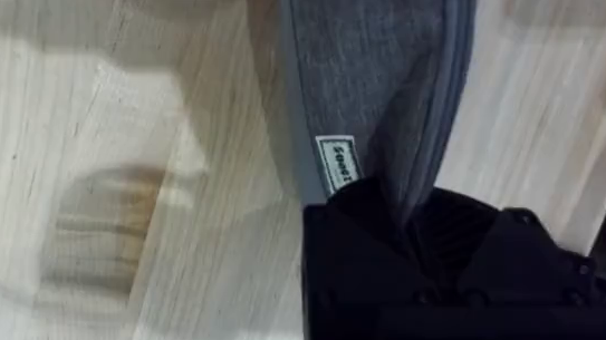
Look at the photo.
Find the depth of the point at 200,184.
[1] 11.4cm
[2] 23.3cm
[2] 23.3cm
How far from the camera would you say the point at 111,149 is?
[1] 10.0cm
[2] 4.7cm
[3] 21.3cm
[3] 21.3cm
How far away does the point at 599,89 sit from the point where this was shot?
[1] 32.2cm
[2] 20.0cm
[1] 32.2cm
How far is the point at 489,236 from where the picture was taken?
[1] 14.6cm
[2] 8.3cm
[1] 14.6cm
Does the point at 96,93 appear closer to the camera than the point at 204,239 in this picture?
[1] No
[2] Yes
[2] Yes
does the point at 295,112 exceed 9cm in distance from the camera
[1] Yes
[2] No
[1] Yes
